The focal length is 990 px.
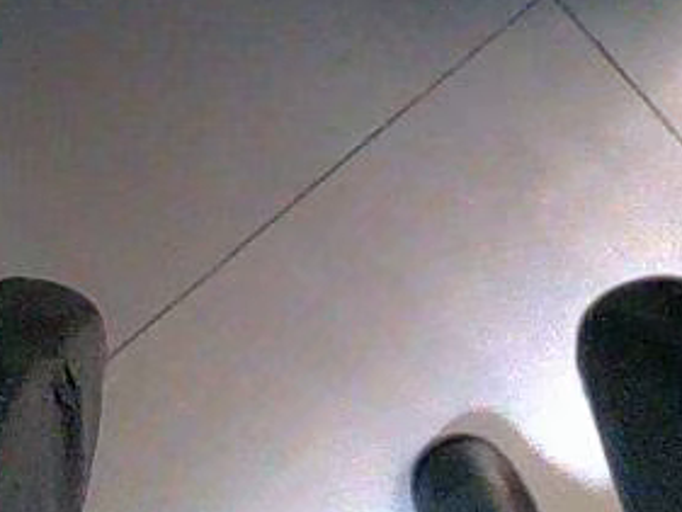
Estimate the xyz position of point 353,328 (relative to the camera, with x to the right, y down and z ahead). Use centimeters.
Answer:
(0.7, 4.7, 63.3)

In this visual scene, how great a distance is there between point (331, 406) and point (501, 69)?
9.43 inches

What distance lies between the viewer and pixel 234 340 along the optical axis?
63.7cm

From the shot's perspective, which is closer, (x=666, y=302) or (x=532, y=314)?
(x=666, y=302)

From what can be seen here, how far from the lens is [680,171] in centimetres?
62.5

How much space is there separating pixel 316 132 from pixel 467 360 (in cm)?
17.4

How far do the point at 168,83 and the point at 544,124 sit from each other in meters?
0.243

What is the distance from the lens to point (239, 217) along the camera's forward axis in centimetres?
64.1

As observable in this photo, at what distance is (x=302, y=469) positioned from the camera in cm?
63.1

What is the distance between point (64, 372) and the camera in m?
0.083

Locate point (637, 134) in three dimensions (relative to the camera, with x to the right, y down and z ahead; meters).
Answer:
(0.183, -0.075, 0.628)

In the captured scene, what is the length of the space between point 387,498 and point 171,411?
15.0 cm

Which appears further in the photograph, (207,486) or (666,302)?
(207,486)

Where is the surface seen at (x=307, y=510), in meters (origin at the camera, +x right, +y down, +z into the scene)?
(-0.022, 0.163, 0.630)

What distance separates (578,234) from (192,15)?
285 mm

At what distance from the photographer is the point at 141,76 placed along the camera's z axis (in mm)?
648

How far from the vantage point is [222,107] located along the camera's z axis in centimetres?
64.4

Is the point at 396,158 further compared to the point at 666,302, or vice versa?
the point at 396,158

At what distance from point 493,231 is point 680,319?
1.787 ft

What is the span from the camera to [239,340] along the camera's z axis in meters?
0.637

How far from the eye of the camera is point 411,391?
0.629 m
